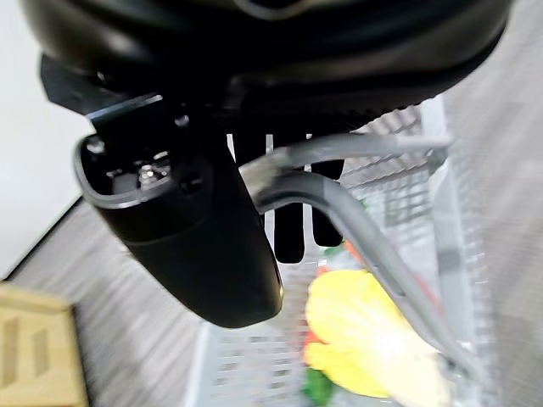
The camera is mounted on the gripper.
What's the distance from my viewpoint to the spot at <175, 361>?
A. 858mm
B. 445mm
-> A
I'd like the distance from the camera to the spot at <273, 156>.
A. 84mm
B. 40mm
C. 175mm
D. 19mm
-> A
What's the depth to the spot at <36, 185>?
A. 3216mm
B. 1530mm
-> B
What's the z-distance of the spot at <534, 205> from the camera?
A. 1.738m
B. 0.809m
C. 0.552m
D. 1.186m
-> C
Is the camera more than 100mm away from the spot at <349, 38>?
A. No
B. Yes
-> A
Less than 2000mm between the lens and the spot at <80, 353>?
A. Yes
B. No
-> A
